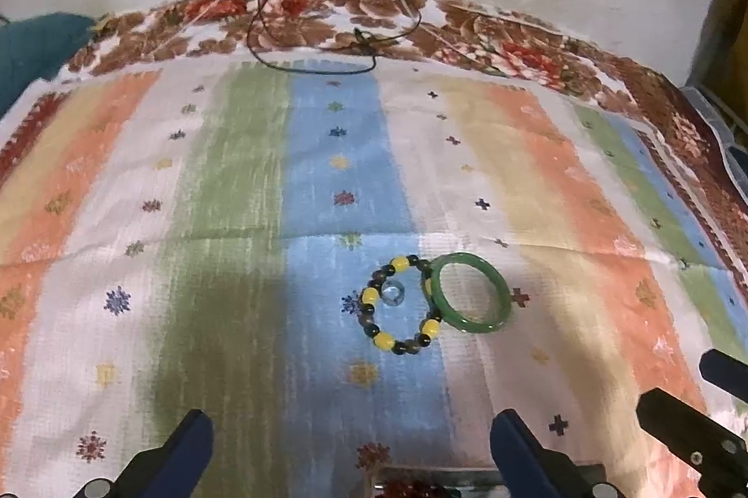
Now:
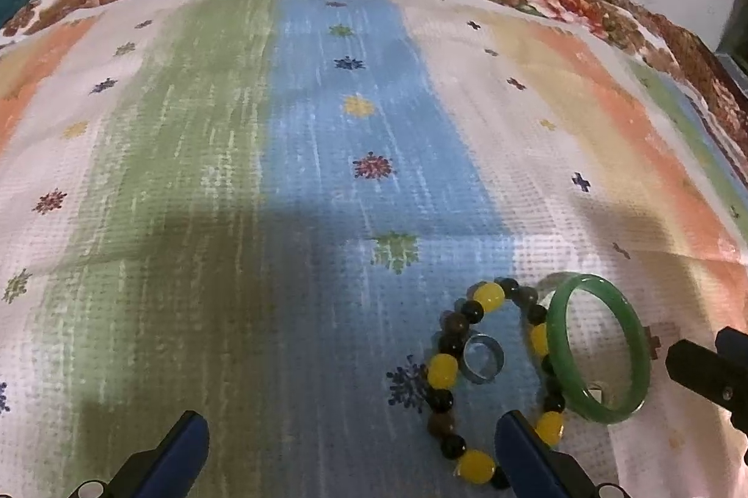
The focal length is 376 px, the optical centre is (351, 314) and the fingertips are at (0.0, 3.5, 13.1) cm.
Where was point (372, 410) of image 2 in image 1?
[332, 314]
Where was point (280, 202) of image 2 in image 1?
[291, 217]
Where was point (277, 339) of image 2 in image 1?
[287, 280]
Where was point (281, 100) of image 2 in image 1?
[294, 157]
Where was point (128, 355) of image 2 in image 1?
[209, 283]
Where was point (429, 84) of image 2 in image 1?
[388, 145]
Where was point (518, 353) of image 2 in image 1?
[417, 293]
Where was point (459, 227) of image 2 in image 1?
[386, 229]
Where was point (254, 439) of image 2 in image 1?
[272, 322]
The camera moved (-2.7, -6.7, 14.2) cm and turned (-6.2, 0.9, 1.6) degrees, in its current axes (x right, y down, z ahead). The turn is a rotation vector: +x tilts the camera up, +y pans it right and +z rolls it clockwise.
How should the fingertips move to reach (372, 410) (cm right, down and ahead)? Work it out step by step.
Match in image 1: (332, 314)
Lens distortion: small
Corrected for the turn = (332, 314) rotated by (6.2, -0.9, -1.6) degrees = (325, 274)
Disparity in y = 274 − 410 = -136 px
Pixels from centre = 274 − 314 = -40 px
Depth = (focal length × move down − pixels from centre × move ahead) / disparity = (376 × (-6.7) − (-40) × 14.2) / (-136) = (-2519.2 − (-568)) / (-136) = -1951.2 / (-136) = 14.3 cm
Right of the camera = (x − centre x) × depth / focal length = (372 − 351) × 14.3 / 376 = 0.8 cm
Down from the camera = (y − centre y) × depth / focal length = (410 − 314) × 14.3 / 376 = 3.7 cm
Offset = (right, down, depth) − fingertips = (0.8, 3.7, 14.3) − (0.0, 3.5, 13.1) = (0.8, 0.2, 1.2) cm
Would the fingertips close on that exact spot? maybe
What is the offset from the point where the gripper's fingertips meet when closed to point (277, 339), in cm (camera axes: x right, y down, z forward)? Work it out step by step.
Match in image 1: (287, 280)
Lens distortion: small
Corrected for the turn = (287, 280) rotated by (6.2, -0.9, -1.6) degrees = (278, 240)
Disparity in y = 240 − 339 = -99 px
Pixels from centre = 240 − 314 = -74 px
Depth = (focal length × move down − pixels from centre × move ahead) / disparity = (376 × (-6.7) − (-74) × 14.2) / (-99) = (-2519.2 − (-1050.8)) / (-99) = -1468.4 / (-99) = 14.8 cm
Right of the camera = (x − centre x) × depth / focal length = (277 − 351) × 14.8 / 376 = -2.9 cm
Down from the camera = (y − centre y) × depth / focal length = (339 − 314) × 14.8 / 376 = 1.0 cm
Offset = (right, down, depth) − fingertips = (-2.9, 1.0, 14.8) − (0.0, 3.5, 13.1) = (-2.9, -2.5, 1.7) cm
Would the fingertips close on that exact spot? no
